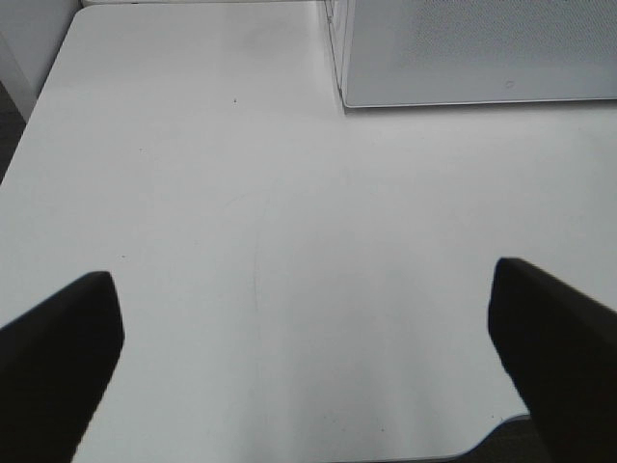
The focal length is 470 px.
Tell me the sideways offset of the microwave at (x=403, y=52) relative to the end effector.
Something like 10.3 cm right.
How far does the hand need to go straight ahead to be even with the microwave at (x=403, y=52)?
The microwave at (x=403, y=52): 40.4 cm.
